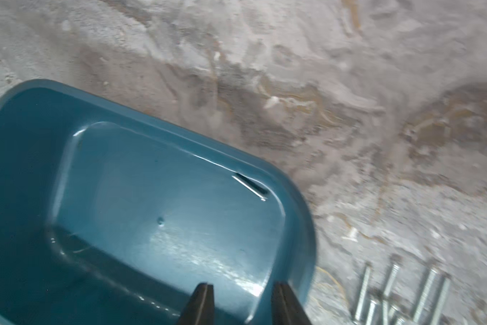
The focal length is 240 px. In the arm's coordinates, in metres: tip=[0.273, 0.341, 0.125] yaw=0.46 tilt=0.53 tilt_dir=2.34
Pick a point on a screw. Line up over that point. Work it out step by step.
Screw: pixel (368, 267)
Spot straight below the gripper: (271, 228)
Gap right in the picture ~ 0.077 m
Gap up in the picture ~ -0.026 m
Picture right, in the arm's axes = (cos(yaw), sin(yaw)) = (cos(0.46), sin(0.46)) = (0.896, 0.444)
Picture up, in the arm's axes = (-sin(yaw), cos(yaw)) = (-0.444, 0.896)
Move = gap right * picture right + gap up * picture up = 0.077 * (0.896, 0.444) + (-0.026) * (-0.444, 0.896) = (0.081, 0.011) m
Goal = tip + move = (0.273, 0.341) + (0.081, 0.011) = (0.354, 0.352) m
Length of the move = sqrt(0.081**2 + 0.011**2) = 0.082 m
Lined up before moving (within 0.02 m)? 0.082 >= 0.02, so no
